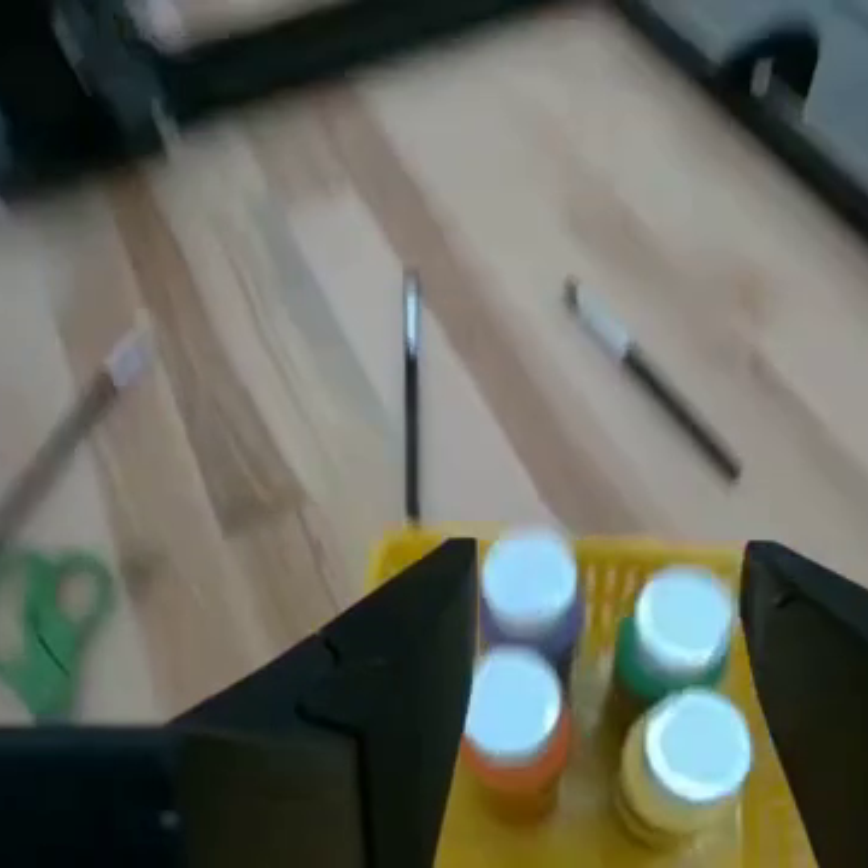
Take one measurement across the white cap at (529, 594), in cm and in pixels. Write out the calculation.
Physical size ≈ 3.0 cm
Opposite edges: (529, 529), (529, 637)
Size in the image = 637 − 529 = 108 px
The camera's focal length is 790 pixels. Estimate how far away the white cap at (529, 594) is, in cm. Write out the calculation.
Distance = focal length × physical size ÷ size in the image = 790 × 3.0 ÷ 108 = 21.9 cm
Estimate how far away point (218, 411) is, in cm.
37.6
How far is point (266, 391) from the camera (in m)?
0.382
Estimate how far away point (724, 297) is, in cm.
40.8
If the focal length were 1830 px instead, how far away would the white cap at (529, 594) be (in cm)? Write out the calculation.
Distance = focal length × physical size ÷ size in the image = 1830 × 3.0 ÷ 108 = 50.8 cm
